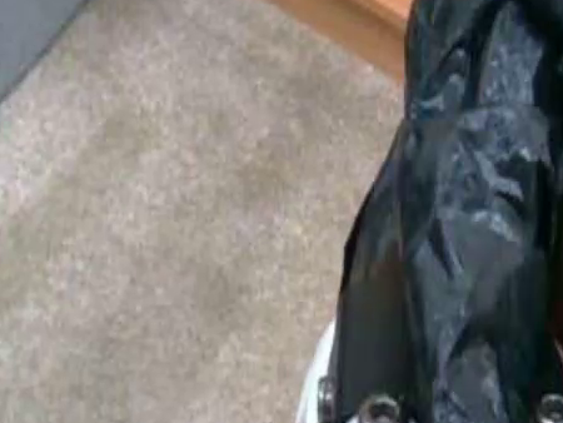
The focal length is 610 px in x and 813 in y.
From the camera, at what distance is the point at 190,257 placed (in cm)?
54.3

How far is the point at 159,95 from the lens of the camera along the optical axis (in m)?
0.63

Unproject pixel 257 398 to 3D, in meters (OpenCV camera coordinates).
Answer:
(-0.018, 0.111, 0.486)

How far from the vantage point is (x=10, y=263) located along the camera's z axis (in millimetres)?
512

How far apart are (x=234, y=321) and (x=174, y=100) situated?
194 mm

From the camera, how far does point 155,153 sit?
0.59 m

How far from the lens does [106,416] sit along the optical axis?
0.46 metres

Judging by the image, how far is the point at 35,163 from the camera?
0.57 metres

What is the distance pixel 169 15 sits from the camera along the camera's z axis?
68.9cm

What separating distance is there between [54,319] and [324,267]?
0.729ft

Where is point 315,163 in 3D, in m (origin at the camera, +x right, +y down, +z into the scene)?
(0.037, -0.036, 0.618)

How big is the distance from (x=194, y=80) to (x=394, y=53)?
0.21m

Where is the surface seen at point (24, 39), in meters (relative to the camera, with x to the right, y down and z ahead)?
(-0.226, -0.115, 0.596)

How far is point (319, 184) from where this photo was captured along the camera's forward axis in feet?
1.99

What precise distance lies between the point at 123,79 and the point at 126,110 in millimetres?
33

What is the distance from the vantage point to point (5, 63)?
0.58 meters

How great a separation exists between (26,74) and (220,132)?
0.18 meters

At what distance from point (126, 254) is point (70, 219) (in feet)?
0.17
